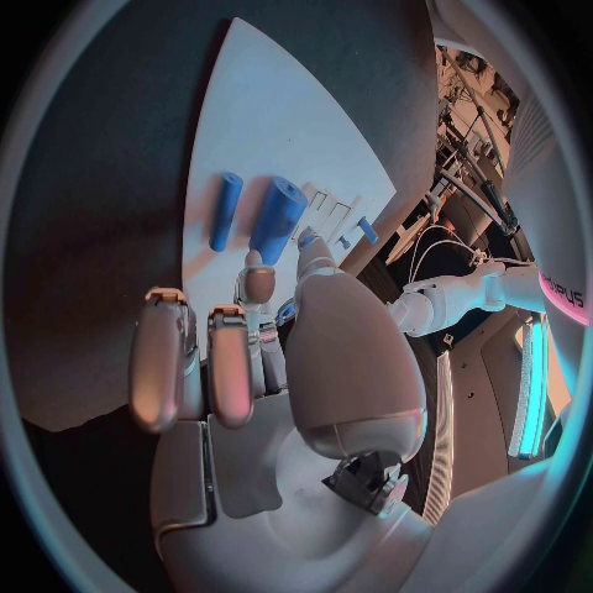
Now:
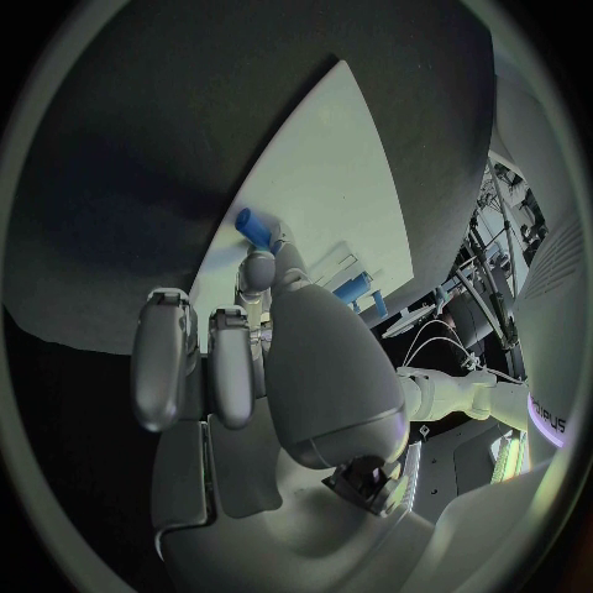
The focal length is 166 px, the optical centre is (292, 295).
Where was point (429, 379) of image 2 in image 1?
[437, 287]
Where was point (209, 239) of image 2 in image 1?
[179, 243]
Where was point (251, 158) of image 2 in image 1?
[186, 152]
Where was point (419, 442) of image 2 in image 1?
[446, 352]
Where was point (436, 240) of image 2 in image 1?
[408, 145]
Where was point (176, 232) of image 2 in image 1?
[148, 255]
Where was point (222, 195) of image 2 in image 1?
[175, 199]
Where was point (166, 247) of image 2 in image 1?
[145, 272]
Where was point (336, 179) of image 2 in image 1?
[274, 127]
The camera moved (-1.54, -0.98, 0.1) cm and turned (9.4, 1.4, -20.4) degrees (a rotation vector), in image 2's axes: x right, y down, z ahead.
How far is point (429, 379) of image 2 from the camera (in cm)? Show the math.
Same point in image 1: (437, 287)
Lens distortion: too large to triangulate
Depth by eye ≈ 31.8 cm
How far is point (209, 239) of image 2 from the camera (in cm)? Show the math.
Same point in image 1: (179, 243)
Lens distortion: too large to triangulate
Depth by eye ≈ 11.5 cm
